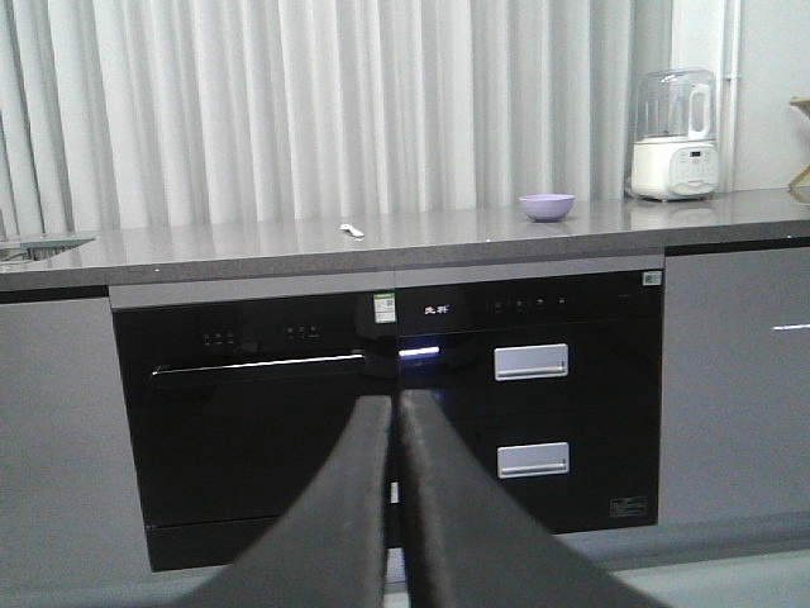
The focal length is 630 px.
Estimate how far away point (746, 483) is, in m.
1.49
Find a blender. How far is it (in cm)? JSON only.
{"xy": [673, 133], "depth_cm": 181.4}
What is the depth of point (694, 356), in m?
1.40
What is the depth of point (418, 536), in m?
0.09
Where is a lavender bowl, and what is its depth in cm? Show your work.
Location: (547, 207)
Edges: (522, 208), (571, 208)
Apparent size = 571 − 522 = 49 px
True size ≈ 11.5 cm
Distance = focal length × true size / apparent size = 630 × 11.5 / 49 = 147.9 cm
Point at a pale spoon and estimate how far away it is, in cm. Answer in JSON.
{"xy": [352, 228], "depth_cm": 154.1}
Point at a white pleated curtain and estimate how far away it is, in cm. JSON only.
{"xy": [318, 103], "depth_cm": 186.4}
